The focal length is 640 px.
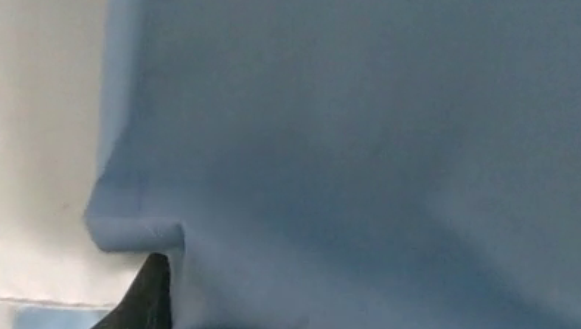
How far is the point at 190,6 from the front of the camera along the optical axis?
0.176 m

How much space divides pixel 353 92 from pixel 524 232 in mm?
70

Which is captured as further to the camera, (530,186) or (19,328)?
(19,328)

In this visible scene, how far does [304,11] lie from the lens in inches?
7.14

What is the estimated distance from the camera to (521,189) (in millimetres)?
206

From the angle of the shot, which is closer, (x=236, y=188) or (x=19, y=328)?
(x=236, y=188)

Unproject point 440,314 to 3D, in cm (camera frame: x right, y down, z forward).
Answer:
(4.6, 4.8, 20.9)

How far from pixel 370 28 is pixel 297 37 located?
21 mm

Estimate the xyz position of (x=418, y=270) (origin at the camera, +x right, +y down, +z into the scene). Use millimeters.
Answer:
(39, 33, 208)

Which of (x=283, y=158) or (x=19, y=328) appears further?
(x=19, y=328)

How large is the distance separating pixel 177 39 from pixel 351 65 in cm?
5.0

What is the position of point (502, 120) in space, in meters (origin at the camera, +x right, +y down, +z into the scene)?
(0.060, -0.013, 0.199)

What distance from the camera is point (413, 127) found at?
0.642 feet

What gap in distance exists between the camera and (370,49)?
0.187 metres

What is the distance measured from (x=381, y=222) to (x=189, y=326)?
11.4 cm

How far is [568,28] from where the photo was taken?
0.631 ft

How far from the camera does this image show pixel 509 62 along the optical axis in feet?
0.637

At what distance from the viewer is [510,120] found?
0.199 metres

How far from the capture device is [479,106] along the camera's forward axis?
0.197 m

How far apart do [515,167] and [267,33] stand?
85 mm

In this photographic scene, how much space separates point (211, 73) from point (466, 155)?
0.080 meters
